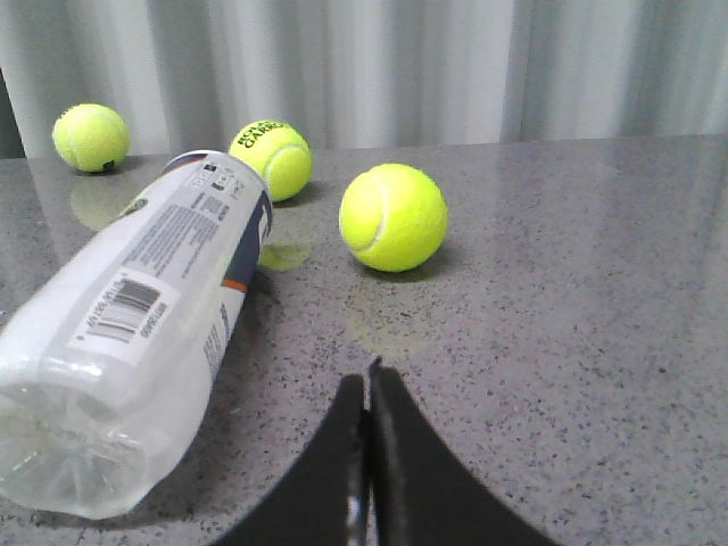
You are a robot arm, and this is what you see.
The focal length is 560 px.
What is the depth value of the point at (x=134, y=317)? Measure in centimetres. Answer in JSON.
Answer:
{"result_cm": 19.0}
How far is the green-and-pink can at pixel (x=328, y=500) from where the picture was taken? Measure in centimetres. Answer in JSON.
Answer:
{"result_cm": null}
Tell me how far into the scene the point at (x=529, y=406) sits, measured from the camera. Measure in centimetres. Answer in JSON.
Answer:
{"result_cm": 24.1}
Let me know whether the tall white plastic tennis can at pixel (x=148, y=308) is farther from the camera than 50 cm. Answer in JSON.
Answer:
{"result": false}
